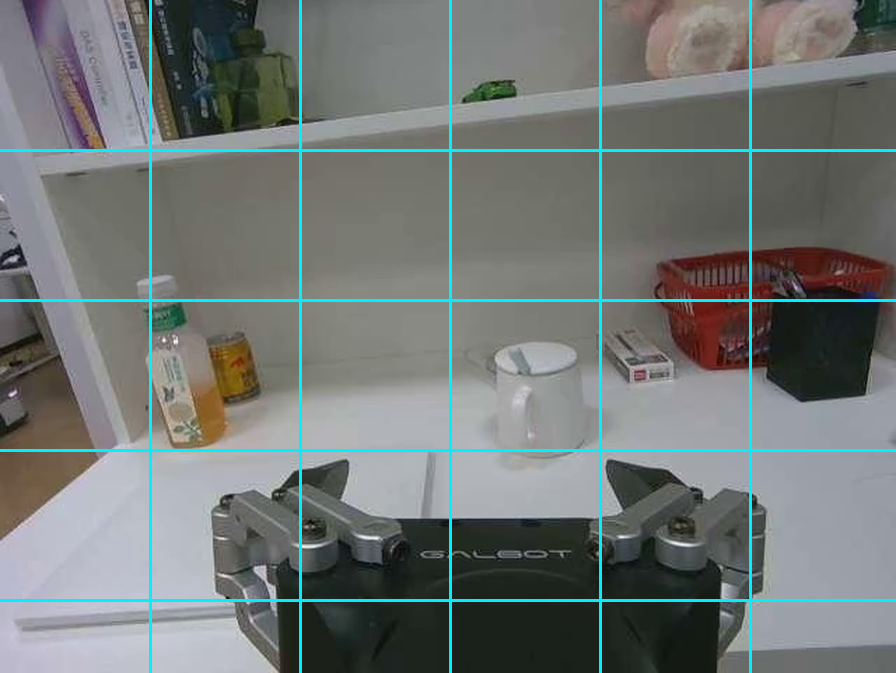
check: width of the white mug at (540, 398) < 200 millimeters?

Yes

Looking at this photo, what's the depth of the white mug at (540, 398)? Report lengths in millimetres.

535 millimeters

